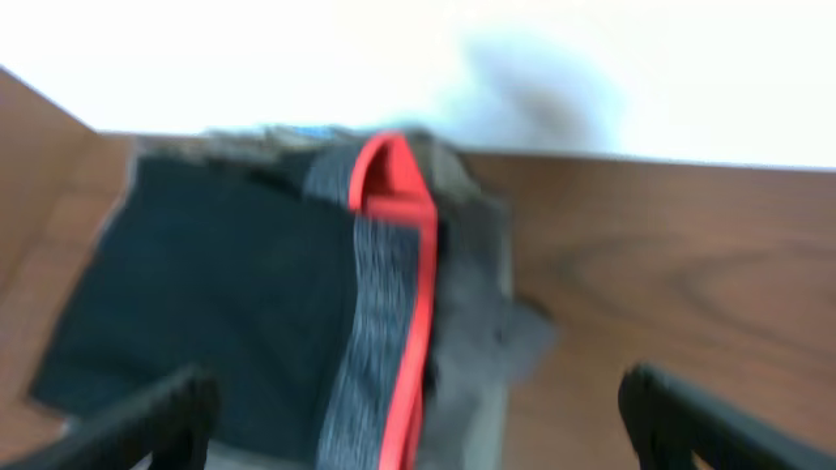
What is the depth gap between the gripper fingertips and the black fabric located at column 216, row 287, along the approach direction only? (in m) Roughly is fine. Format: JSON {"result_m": 0.15}
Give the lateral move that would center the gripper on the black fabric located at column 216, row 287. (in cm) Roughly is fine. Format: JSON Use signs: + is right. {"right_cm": -13}
